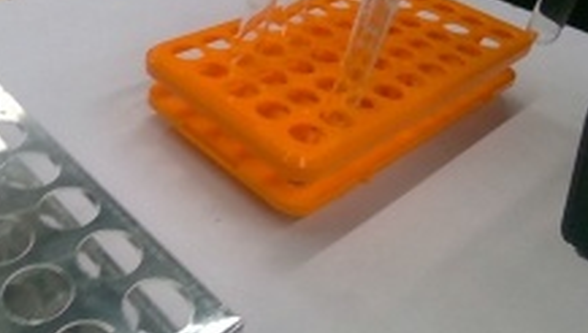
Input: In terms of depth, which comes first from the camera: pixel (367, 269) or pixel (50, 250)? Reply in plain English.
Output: Pixel (50, 250) is closer.
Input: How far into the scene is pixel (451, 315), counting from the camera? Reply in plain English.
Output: Estimated at 0.276 m.
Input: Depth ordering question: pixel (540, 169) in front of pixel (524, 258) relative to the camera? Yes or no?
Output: no
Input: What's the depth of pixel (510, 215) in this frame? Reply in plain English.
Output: Close to 0.340 m.
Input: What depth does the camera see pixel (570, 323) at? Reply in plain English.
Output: Depth: 0.287 m.
